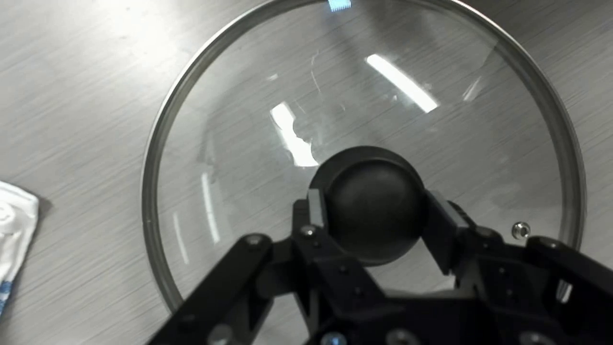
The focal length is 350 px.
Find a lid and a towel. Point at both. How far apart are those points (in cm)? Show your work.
Lid: at (322, 77), depth ≈ 27.3 cm
Towel: at (17, 201), depth ≈ 24.3 cm
Offset in the image plane ≈ 23.2 cm
Depth offset = 27.3 − 24.3 = 3.0 cm
Straight-line distance = √(offset in the image plane² + depth offset²) = √(23.2² + 3.0²) = 23.4 cm
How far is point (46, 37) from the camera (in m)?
0.24
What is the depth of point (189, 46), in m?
0.26
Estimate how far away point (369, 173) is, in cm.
15.6
